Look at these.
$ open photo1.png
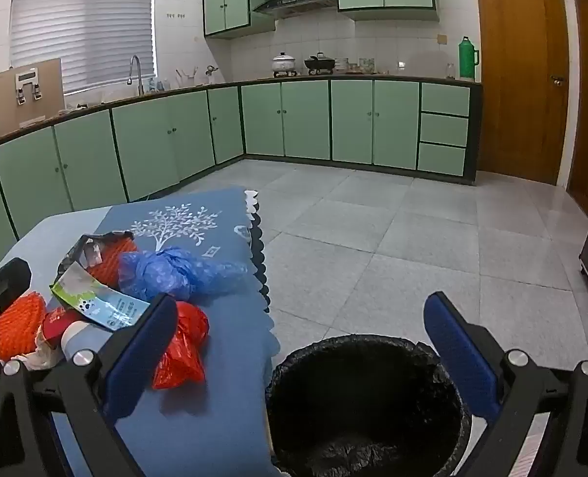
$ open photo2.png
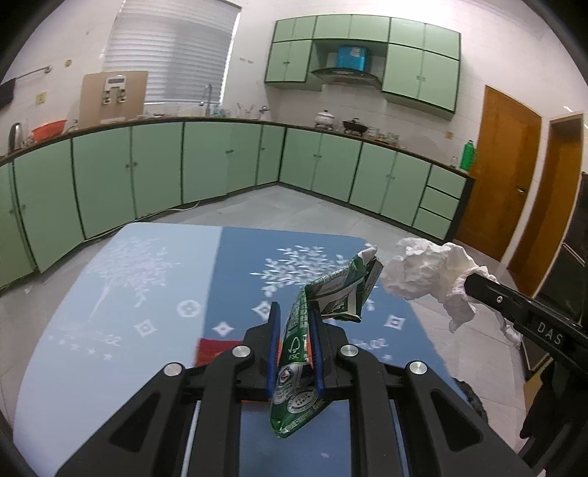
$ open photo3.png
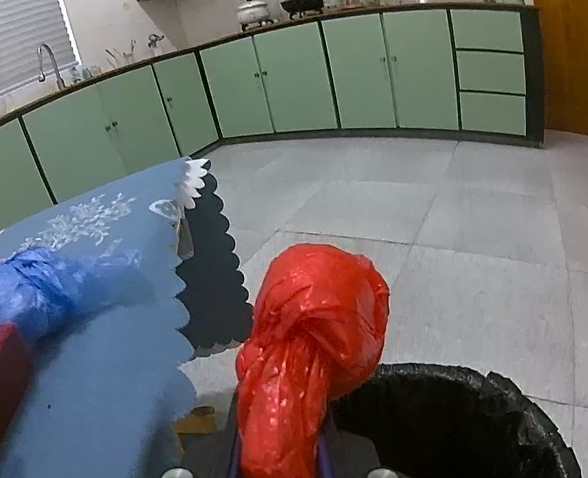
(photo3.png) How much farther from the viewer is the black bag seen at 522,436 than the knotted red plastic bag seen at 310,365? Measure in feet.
Something like 0.7 feet.
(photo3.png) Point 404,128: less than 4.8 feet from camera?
No
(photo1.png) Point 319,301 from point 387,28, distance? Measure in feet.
roughly 7.9 feet
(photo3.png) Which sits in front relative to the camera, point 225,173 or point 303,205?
Point 303,205 is in front.
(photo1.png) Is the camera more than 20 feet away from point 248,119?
No
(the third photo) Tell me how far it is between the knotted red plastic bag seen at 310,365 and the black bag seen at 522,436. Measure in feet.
About 1.1 feet.
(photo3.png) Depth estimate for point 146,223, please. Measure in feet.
It's 1.1 feet away.
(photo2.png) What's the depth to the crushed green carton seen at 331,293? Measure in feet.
That's 0.4 feet.
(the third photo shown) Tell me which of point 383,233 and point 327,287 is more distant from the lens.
point 383,233
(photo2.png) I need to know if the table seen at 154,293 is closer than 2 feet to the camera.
Yes
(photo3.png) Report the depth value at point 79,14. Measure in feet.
Estimated at 7.0 feet.
